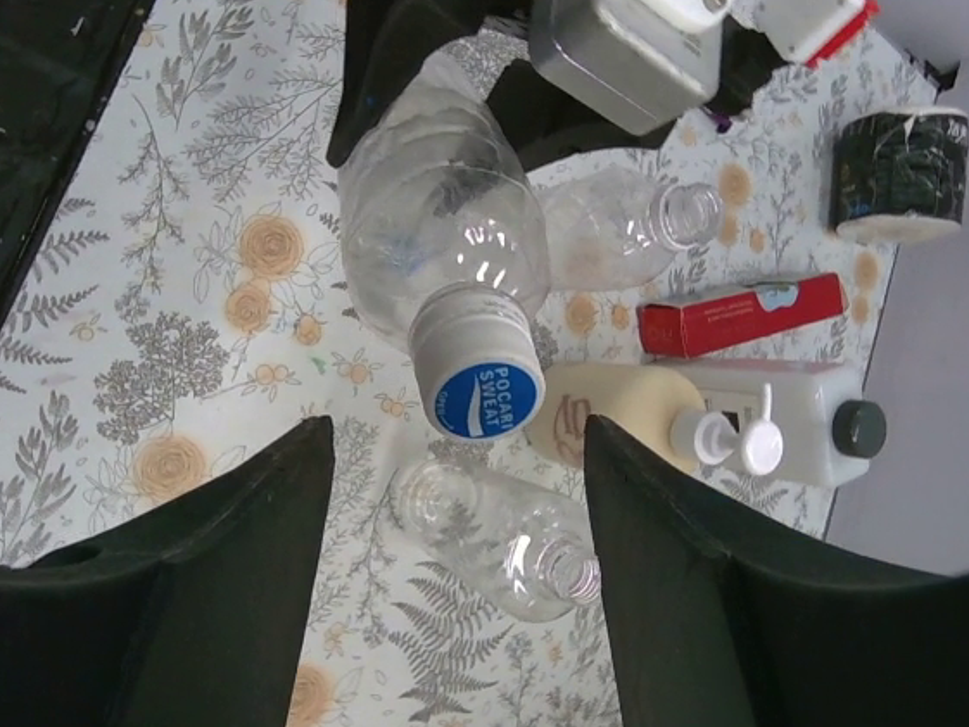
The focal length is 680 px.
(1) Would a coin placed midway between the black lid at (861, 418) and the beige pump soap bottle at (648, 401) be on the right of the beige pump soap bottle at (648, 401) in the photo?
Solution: yes
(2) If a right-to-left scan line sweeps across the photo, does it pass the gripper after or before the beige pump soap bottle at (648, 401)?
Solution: after
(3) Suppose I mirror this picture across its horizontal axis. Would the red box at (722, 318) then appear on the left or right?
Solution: right
